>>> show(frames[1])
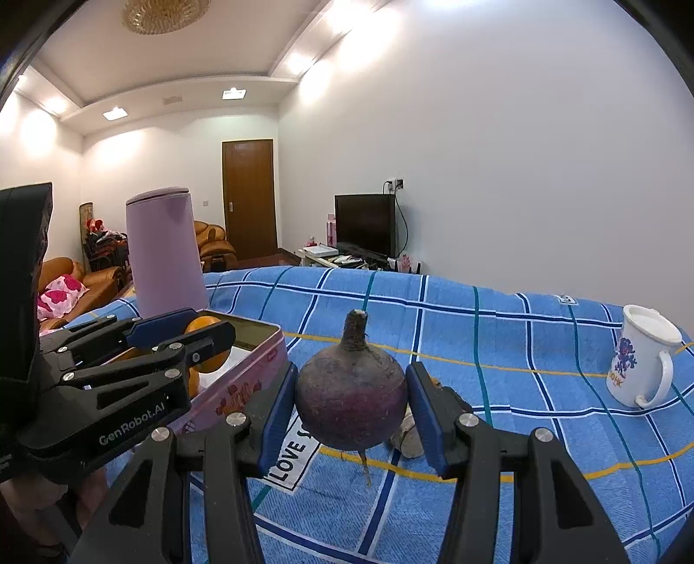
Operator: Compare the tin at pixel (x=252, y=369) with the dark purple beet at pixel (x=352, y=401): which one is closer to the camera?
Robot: The dark purple beet
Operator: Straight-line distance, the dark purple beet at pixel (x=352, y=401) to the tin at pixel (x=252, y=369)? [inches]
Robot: 6.6 inches
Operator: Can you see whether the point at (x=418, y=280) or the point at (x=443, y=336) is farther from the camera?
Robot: The point at (x=418, y=280)
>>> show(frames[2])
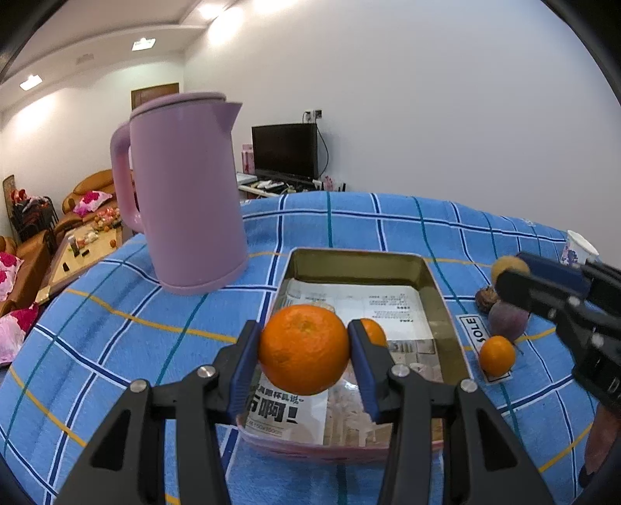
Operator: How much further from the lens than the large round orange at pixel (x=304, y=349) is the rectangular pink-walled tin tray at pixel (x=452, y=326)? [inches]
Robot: 2.3 inches
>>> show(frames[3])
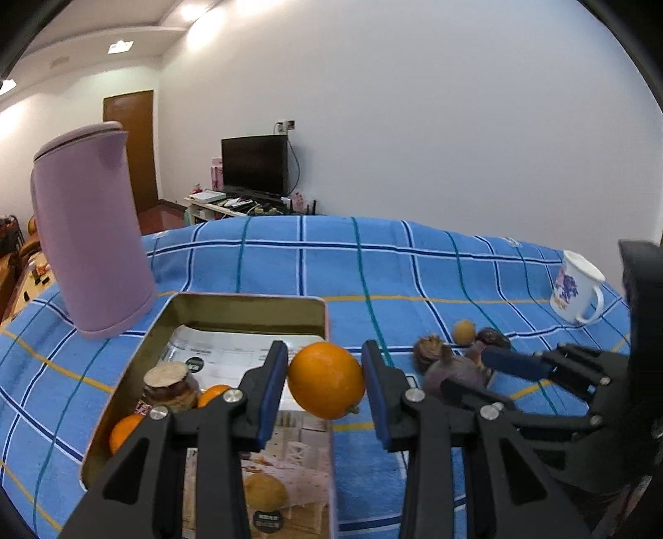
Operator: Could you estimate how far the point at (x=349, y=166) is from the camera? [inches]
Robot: 55.4 inches
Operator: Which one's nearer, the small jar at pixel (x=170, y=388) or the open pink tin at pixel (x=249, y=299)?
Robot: The small jar
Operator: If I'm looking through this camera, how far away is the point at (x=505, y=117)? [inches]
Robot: 30.4 inches
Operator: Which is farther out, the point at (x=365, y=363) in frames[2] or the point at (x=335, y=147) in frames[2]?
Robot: The point at (x=335, y=147) in frames[2]
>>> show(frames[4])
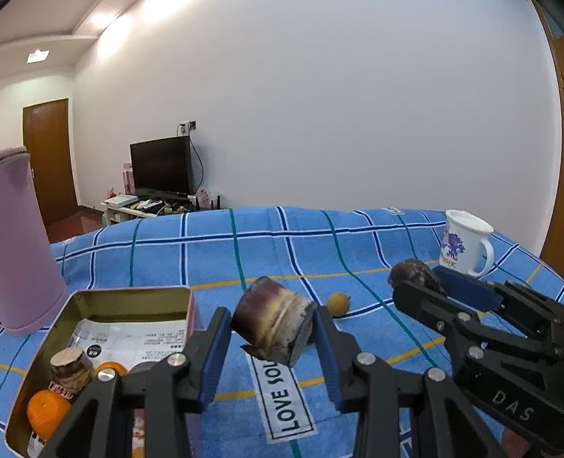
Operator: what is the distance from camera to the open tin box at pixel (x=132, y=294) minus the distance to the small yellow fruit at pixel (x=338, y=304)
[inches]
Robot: -1.7 inches
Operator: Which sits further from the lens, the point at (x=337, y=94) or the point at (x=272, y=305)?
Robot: The point at (x=337, y=94)
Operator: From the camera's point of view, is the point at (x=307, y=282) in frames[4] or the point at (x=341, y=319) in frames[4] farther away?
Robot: The point at (x=307, y=282) in frames[4]
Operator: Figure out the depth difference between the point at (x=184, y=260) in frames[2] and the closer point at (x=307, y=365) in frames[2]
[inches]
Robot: 5.9 inches
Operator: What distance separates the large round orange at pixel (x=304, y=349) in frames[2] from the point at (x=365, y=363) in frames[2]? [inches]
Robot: 1.1 inches
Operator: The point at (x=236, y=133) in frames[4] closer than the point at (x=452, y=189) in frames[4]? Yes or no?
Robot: No
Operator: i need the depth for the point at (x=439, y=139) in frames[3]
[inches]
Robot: 40.8 inches
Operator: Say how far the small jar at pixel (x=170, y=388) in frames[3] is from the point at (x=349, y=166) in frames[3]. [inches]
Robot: 59.5 inches
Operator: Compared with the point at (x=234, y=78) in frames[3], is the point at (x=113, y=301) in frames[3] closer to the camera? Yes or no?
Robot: Yes
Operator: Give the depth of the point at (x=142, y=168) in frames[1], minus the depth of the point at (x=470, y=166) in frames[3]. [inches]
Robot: 70.7 inches
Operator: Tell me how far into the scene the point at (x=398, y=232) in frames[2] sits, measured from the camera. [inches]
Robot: 13.6 inches
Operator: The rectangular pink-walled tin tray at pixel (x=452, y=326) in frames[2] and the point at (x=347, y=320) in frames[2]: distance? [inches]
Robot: 4.1 inches
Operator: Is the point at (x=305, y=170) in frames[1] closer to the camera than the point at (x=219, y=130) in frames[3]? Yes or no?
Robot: No
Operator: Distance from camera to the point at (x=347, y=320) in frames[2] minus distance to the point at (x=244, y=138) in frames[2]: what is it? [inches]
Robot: -80.0 inches
